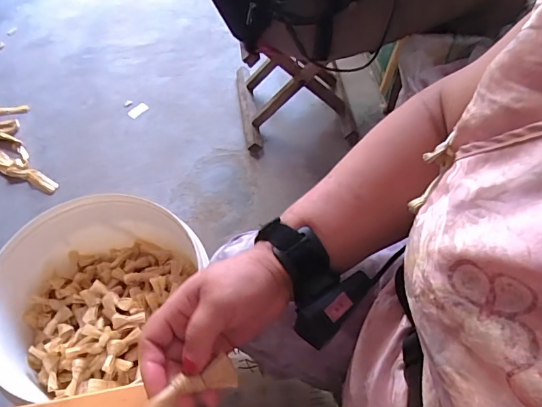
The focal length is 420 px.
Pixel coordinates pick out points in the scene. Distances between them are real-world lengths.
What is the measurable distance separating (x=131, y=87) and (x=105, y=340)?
0.885 m

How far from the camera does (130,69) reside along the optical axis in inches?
49.54

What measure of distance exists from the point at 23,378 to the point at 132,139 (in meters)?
0.727

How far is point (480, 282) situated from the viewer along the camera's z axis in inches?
8.92

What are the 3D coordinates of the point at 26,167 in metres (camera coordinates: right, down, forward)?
(-0.632, -0.093, 1.032)

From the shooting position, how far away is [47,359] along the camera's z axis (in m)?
0.526

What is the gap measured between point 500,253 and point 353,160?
0.172 meters

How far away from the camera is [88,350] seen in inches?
20.60

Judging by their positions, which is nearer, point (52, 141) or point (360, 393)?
point (360, 393)

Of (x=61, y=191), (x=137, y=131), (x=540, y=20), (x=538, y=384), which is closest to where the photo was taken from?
(x=538, y=384)

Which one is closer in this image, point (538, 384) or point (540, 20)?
point (538, 384)

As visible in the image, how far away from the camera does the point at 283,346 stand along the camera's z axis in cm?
42.0

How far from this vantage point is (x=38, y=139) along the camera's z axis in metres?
1.093

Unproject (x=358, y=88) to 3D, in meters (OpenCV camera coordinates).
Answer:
(0.229, -0.301, 1.169)

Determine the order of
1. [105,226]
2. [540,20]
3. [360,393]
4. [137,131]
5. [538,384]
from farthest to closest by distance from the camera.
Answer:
1. [137,131]
2. [105,226]
3. [360,393]
4. [540,20]
5. [538,384]

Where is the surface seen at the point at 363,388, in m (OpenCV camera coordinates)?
(0.076, 0.154, 0.340)

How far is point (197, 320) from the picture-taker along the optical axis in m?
0.290

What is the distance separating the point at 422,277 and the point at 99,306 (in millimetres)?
466

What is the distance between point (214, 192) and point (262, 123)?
0.238 metres

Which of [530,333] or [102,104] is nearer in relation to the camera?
[530,333]

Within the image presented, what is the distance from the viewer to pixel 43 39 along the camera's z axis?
4.440 feet

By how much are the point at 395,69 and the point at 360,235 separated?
857mm

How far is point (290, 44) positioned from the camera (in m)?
0.842
